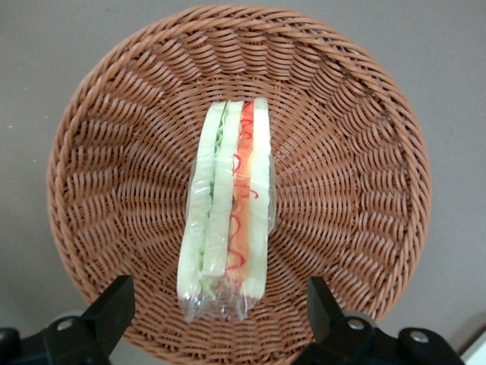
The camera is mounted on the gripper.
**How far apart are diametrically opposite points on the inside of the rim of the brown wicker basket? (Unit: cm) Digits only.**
27

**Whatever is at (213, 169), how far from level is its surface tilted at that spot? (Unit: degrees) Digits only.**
44

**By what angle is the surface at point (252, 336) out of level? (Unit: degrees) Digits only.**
55

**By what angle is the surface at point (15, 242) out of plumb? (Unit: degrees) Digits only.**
90

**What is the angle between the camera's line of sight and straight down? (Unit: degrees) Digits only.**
10

